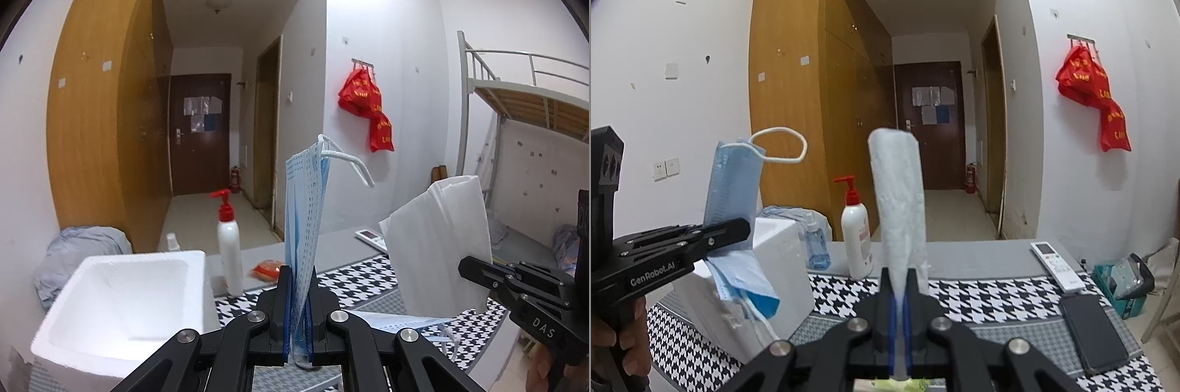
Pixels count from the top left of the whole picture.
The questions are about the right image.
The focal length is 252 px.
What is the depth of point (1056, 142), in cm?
112.1
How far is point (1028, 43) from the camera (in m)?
1.081
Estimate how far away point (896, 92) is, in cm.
364.4
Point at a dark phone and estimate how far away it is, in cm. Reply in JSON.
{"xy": [1094, 333], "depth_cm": 24.6}
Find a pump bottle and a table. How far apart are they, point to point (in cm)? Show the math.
Pump bottle: pixel (856, 234), depth ≈ 45.3 cm
Table: pixel (979, 300), depth ≈ 39.3 cm
Gap across the image ≈ 24.0 cm
Depth gap = 45.3 - 39.3 = 6.0 cm
Total distance = sqrt(gap across the image^2 + depth gap^2) = sqrt(24.0^2 + 6.0^2) = 24.7 cm
